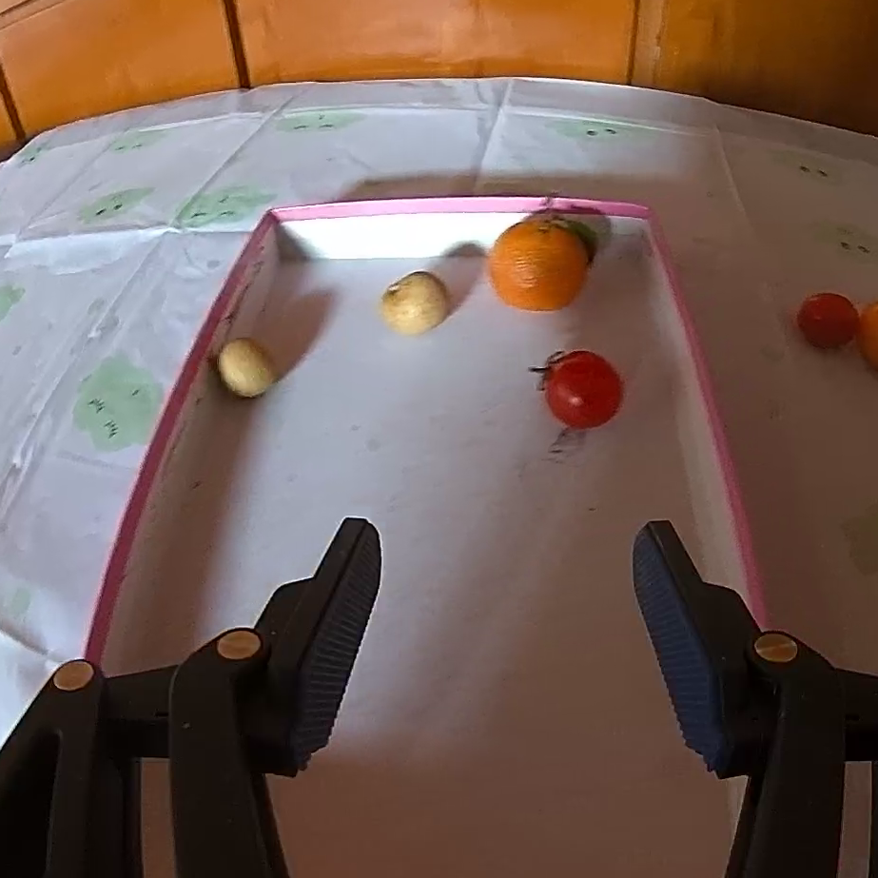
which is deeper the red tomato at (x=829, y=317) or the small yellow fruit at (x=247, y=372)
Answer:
The more distant is the red tomato.
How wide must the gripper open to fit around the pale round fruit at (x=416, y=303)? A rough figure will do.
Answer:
Around 3 centimetres across.
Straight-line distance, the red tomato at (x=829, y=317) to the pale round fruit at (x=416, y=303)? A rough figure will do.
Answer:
I'd say 19 centimetres.
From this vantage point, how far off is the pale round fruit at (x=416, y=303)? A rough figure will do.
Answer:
Close to 23 centimetres.
